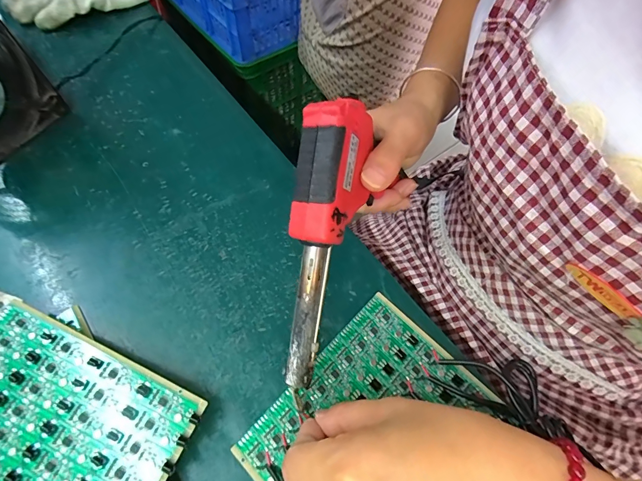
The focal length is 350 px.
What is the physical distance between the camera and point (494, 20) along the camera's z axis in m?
0.209

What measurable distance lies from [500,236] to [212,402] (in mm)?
228

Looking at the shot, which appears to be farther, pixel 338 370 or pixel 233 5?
pixel 233 5

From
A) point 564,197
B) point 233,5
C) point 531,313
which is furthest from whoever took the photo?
point 233,5

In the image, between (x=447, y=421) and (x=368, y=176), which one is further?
(x=368, y=176)

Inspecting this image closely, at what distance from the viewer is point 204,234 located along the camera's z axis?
287mm

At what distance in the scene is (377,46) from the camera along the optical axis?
612 millimetres

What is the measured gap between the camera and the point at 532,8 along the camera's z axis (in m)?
0.191

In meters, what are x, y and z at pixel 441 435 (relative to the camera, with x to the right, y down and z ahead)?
(0.054, 0.087, 0.157)

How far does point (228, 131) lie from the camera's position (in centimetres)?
33.0

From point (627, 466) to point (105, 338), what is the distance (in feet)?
1.454

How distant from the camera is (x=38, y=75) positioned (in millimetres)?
303

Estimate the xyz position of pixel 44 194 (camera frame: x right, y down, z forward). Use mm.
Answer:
(-235, -39, 300)

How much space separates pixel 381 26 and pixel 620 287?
54.7cm

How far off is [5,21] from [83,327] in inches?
14.59

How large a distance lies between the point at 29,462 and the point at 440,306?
1.048ft

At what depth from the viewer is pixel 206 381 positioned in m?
0.239

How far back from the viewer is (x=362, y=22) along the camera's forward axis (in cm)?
57.8

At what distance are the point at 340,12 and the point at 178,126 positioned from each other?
408 mm

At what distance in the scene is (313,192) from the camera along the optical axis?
0.198m

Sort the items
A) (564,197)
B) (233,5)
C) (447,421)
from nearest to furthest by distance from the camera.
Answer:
(447,421)
(564,197)
(233,5)

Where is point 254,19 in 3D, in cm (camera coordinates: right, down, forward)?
(-14.9, -49.4, 78.6)

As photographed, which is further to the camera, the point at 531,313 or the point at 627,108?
the point at 531,313
